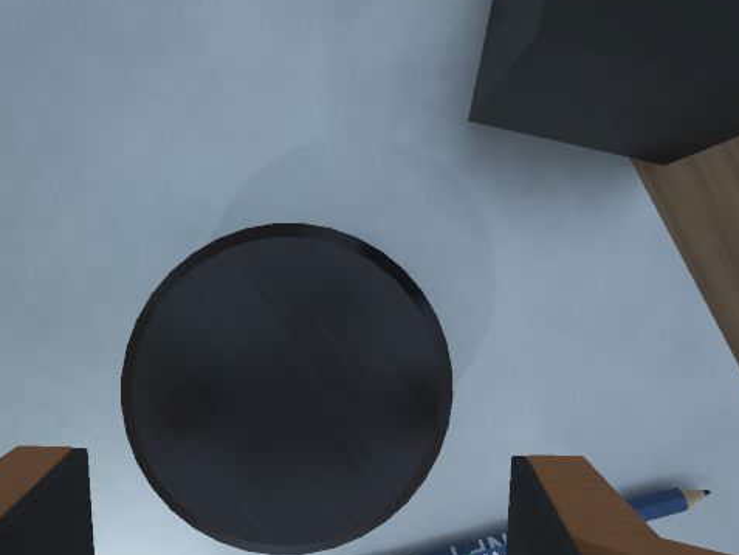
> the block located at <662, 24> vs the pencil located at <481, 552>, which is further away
The pencil.
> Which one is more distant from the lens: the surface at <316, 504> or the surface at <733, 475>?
The surface at <733, 475>.
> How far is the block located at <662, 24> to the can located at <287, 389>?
Around 0.120m.
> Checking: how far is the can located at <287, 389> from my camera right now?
Around 0.155m.
